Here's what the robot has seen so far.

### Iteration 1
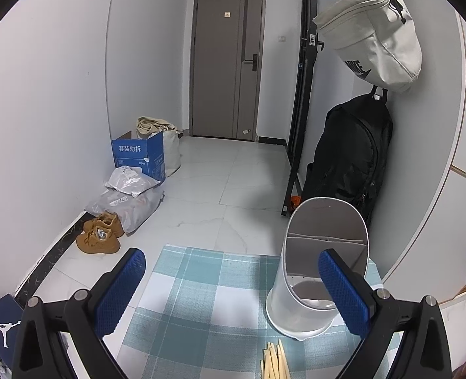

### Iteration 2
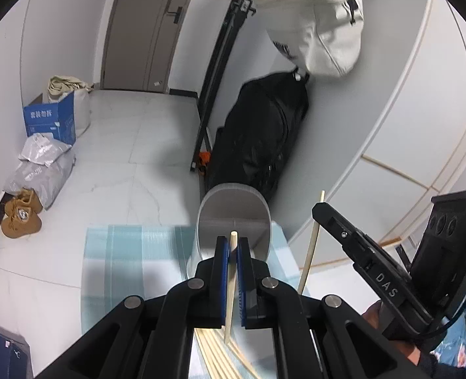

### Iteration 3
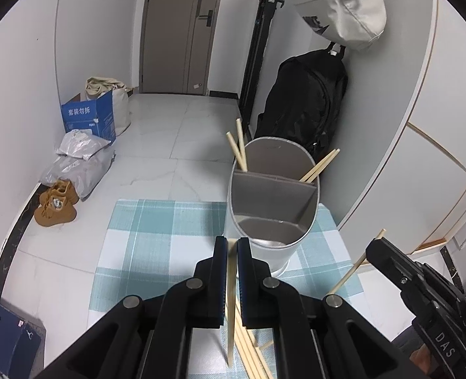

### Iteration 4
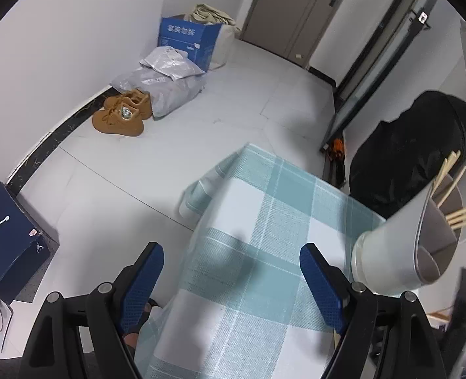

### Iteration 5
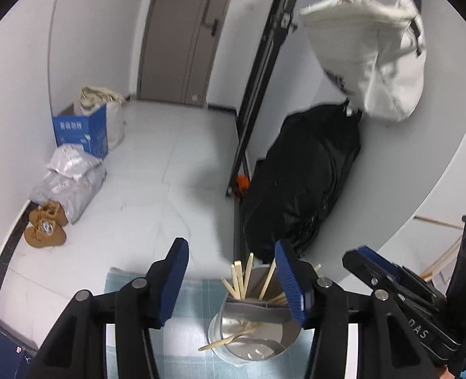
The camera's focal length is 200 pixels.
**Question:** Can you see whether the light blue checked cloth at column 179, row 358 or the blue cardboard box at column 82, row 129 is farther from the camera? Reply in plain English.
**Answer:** Of the light blue checked cloth at column 179, row 358 and the blue cardboard box at column 82, row 129, the one with the larger depth is the blue cardboard box.

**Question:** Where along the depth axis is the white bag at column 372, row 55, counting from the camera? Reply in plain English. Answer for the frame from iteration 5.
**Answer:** From the lens, the white bag at column 372, row 55 is about 7.4 in away.

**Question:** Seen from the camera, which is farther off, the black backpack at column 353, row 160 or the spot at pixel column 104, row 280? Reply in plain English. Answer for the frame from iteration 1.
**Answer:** Of the black backpack at column 353, row 160 and the spot at pixel column 104, row 280, the one farther from the camera is the black backpack at column 353, row 160.

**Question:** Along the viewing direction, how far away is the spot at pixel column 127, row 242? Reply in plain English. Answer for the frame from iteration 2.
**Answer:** The estimated depth of the spot at pixel column 127, row 242 from the camera is 13.6 in.

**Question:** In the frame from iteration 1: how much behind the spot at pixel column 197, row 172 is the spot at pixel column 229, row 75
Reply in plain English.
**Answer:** The depth of the spot at pixel column 229, row 75 exceeds that of the spot at pixel column 197, row 172 by 19.1 in.

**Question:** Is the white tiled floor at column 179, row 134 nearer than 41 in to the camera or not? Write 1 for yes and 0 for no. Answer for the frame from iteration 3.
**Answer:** 0

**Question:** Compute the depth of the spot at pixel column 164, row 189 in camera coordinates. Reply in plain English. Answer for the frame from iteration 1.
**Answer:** From where the picture was taken, the spot at pixel column 164, row 189 is about 53.3 in away.

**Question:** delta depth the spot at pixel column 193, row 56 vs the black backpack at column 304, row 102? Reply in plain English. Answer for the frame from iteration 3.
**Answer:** With the black backpack at column 304, row 102 set to zero depth, the spot at pixel column 193, row 56 sits at 60.8 in.

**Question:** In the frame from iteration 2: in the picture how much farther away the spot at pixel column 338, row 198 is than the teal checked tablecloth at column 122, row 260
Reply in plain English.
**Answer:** The spot at pixel column 338, row 198 is more remote from the camera than the teal checked tablecloth at column 122, row 260 by 4.8 in.

